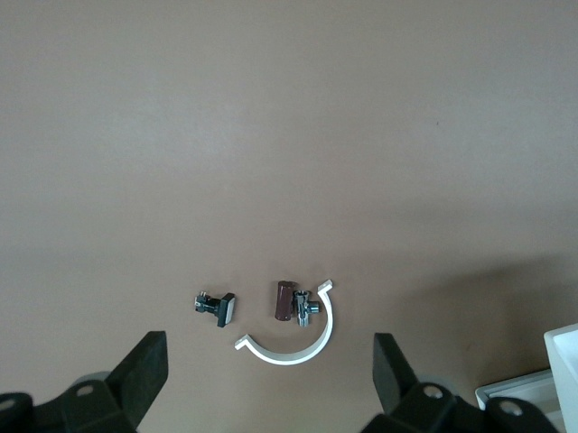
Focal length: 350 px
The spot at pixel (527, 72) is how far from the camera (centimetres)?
53.0 cm
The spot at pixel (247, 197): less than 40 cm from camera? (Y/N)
N
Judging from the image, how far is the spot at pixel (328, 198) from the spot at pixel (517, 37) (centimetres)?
37.2 cm
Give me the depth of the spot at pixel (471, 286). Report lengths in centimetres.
58.6 cm
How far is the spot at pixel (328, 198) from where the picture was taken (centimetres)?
57.1 cm
